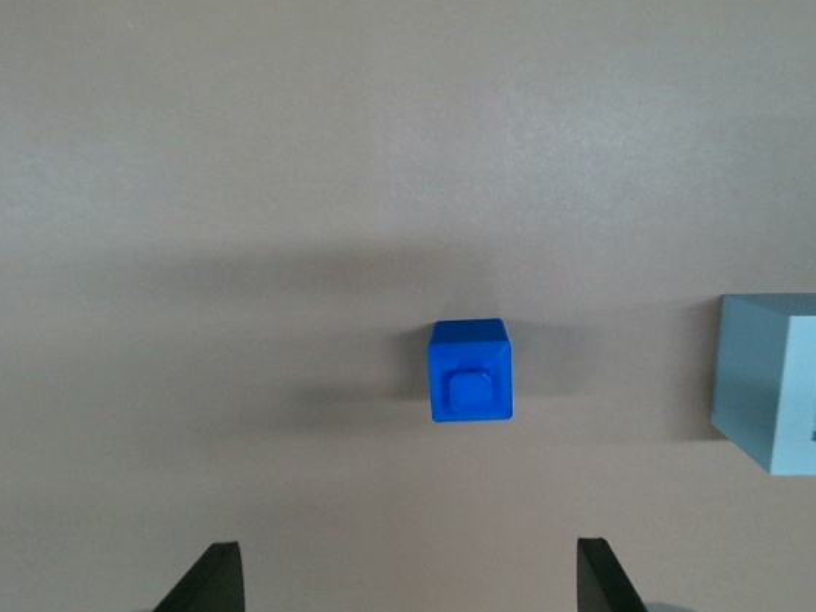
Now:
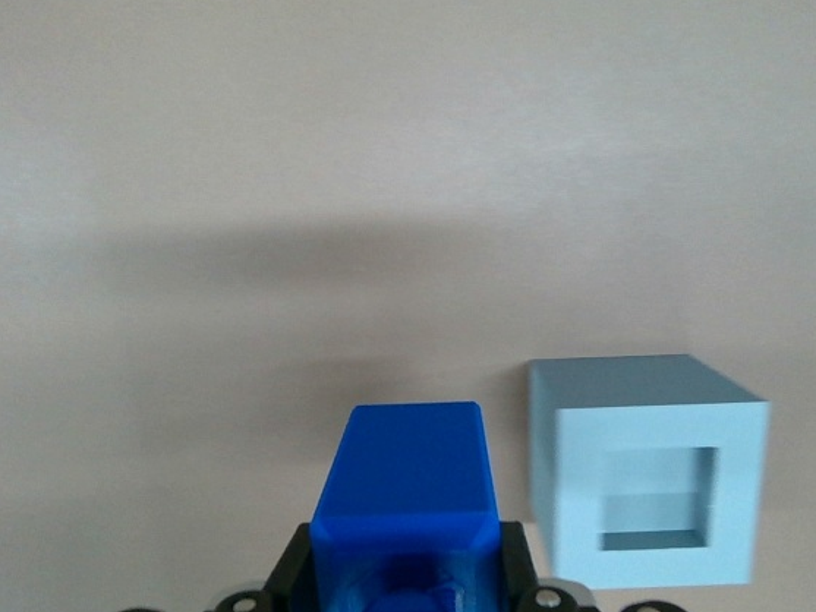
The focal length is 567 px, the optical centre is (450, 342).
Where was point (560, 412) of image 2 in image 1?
[790, 318]
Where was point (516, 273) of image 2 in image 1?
[716, 218]
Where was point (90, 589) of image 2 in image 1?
[321, 493]
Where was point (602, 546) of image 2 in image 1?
[815, 439]
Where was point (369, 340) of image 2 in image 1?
[586, 275]
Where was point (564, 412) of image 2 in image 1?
[793, 318]
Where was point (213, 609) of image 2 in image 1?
on the gripper
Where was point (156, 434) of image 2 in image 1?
[393, 355]
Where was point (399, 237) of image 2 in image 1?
[618, 186]
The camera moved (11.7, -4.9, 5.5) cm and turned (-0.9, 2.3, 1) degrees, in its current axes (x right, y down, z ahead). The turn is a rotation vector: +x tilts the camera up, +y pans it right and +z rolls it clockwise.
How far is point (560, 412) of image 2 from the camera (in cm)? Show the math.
In image 1: (790, 318)
Lens distortion: small
With the camera's turn undone = (790, 318) rotated by (0.9, -2.3, -1) degrees = (760, 304)
Disparity in x = 760 − 560 = 200 px
Pixels from centre = 760 − 450 = 310 px
Depth = (focal length × move right − pixels from centre × move ahead) / disparity = (567 × 11.7 − 310 × 5.5) / 200 = (6633.9 − 1705) / 200 = 4928.9 / 200 = 24.6 cm
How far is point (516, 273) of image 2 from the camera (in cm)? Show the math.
In image 1: (716, 218)
Lens distortion: small
With the camera's turn undone = (716, 218) rotated by (0.9, -2.3, -1) degrees = (687, 207)
Disparity in x = 687 − 516 = 171 px
Pixels from centre = 687 − 450 = 237 px
Depth = (focal length × move right − pixels from centre × move ahead) / disparity = (567 × 11.7 − 237 × 5.5) / 171 = (6633.9 − 1303.5) / 171 = 5330.4 / 171 = 31.2 cm
